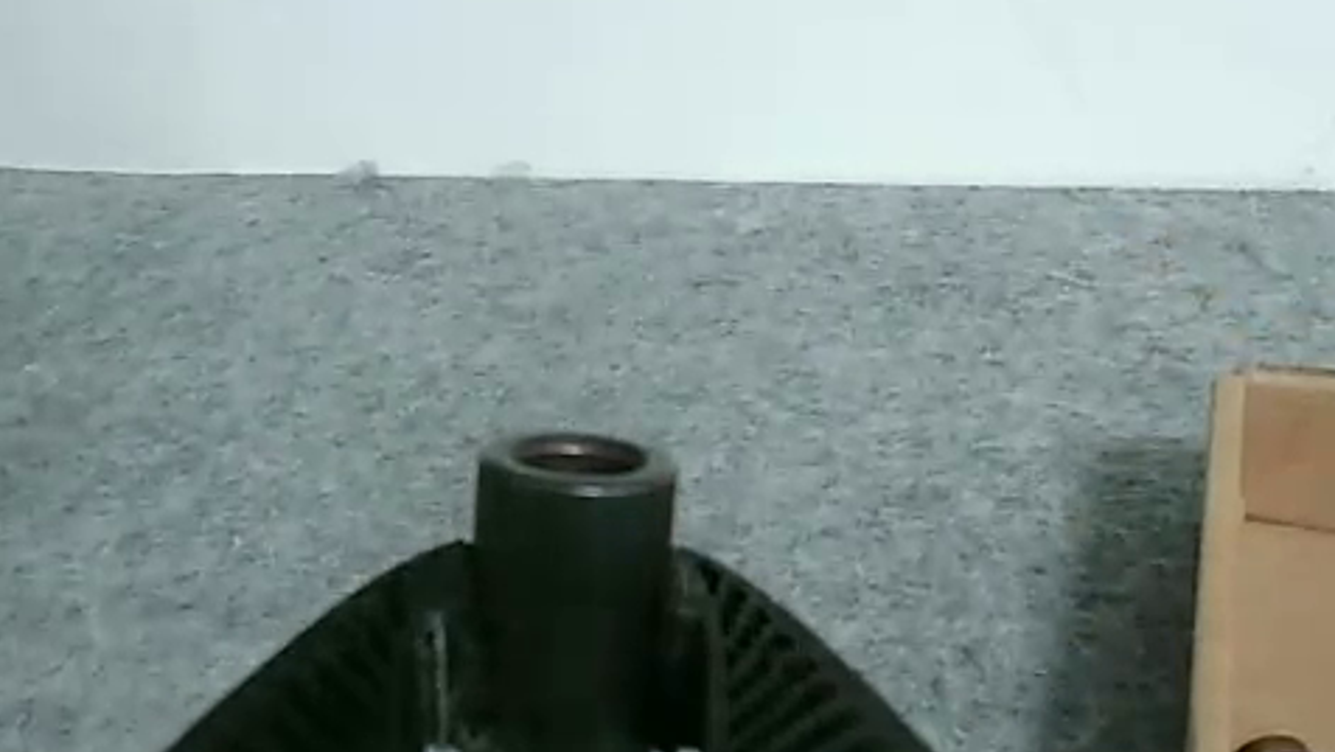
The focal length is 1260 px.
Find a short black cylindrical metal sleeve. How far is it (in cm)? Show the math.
Pixel: (576, 506)
Edge pixels: (471, 635), (653, 649)
Size in the image = sqrt((653 - 471)^2 + (649 - 635)^2) = 183 px
Real size ≈ 1.8 cm
Depth = focal length * real size / size in the image = 1260 * 1.8 / 183 = 12.4 cm
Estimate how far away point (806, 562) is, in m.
0.295
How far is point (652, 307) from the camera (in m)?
0.395
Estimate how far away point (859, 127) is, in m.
0.439
